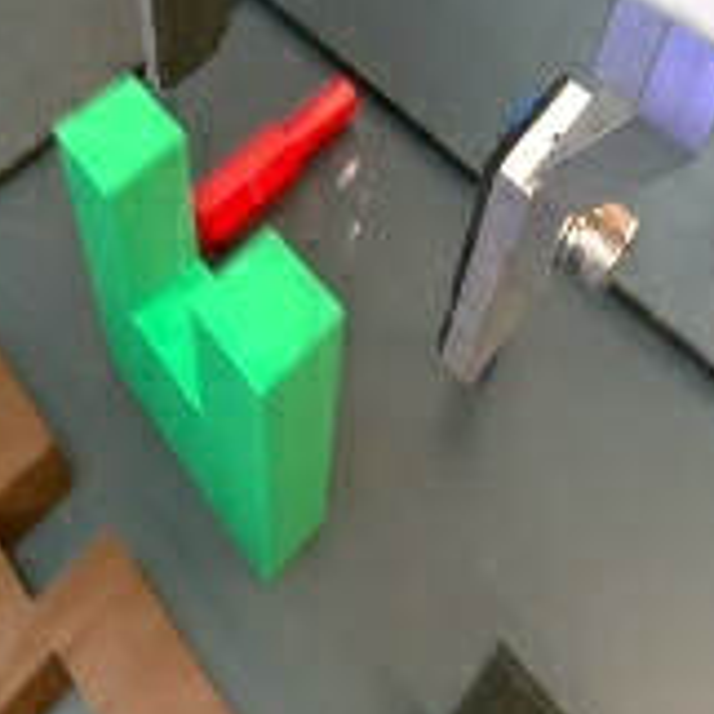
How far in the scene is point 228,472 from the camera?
0.23 metres

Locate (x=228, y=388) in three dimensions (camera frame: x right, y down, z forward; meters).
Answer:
(-0.036, 0.006, 0.191)

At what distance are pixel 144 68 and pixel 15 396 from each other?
180 millimetres

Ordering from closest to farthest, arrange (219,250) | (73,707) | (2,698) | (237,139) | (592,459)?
(2,698) → (73,707) → (592,459) → (219,250) → (237,139)

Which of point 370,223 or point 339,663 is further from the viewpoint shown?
point 370,223

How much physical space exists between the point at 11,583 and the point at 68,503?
47 mm

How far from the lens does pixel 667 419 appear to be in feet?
0.99

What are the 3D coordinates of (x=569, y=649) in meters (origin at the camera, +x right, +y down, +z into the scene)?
(0.074, 0.077, 0.258)

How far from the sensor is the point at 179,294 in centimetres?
24.1

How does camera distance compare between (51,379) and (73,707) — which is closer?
(73,707)

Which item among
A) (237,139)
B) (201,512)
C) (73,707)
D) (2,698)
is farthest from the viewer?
(237,139)

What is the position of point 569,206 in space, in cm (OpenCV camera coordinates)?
(3.2, -1.7, 11.0)

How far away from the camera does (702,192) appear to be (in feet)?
1.00

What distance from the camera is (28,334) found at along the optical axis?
0.29 m

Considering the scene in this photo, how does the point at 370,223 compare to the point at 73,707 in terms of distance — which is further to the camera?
the point at 370,223

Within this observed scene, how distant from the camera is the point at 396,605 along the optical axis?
0.26 metres

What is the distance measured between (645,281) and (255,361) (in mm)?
207

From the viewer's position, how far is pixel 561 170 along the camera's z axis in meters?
0.11

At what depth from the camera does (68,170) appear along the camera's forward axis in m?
0.21

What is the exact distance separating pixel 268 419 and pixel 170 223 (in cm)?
7.3

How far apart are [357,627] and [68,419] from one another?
5.17 inches

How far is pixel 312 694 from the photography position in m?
0.24

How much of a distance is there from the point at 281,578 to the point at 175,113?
199 mm
